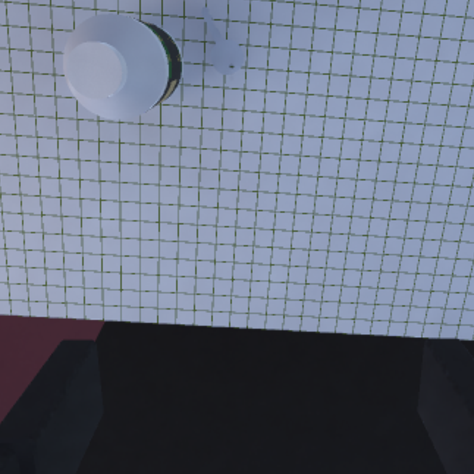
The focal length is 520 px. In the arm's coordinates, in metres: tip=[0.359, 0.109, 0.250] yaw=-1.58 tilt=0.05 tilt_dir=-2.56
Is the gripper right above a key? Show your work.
Key: pixel (223, 49)
Going straight down, the gripper lands at: (249, 136)
Offset right in the image: about -0.020 m
Offset up in the image: about 0.071 m
Image right, in the arm's axes = (cos(yaw), sin(yaw)) = (cos(-1.58), sin(-1.58)) = (-0.009, -1.000)
Image up, in the arm's axes = (-sin(yaw), cos(yaw)) = (1.000, -0.009)
Move = offset right * image right + offset up * image up = -0.020 * (-0.009, -1.000) + 0.071 * (1.000, -0.009) = (0.071, 0.019) m
New position = tip + move = (0.359, 0.109) + (0.071, 0.019) = (0.430, 0.128) m
Distance to move = sqrt(0.071^2 + 0.019^2) = 0.073 m
Lined up (within 0.02 m)? 0.073 >= 0.02, so no
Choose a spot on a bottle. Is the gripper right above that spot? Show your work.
Bottle: pixel (128, 68)
Going straight down, the gripper lands at: (249, 136)
Offset right in the image: about -0.071 m
Offset up in the image: about 0.059 m
Image right, in the arm's axes = (cos(yaw), sin(yaw)) = (cos(-1.58), sin(-1.58)) = (-0.009, -1.000)
Image up, in the arm's axes = (-sin(yaw), cos(yaw)) = (1.000, -0.009)
Move = offset right * image right + offset up * image up = -0.071 * (-0.009, -1.000) + 0.059 * (1.000, -0.009) = (0.060, 0.070) m
New position = tip + move = (0.359, 0.109) + (0.060, 0.070) = (0.419, 0.179) m
Distance to move = sqrt(0.060^2 + 0.070^2) = 0.092 m
Lined up (within 0.02 m)? 0.092 >= 0.02, so no
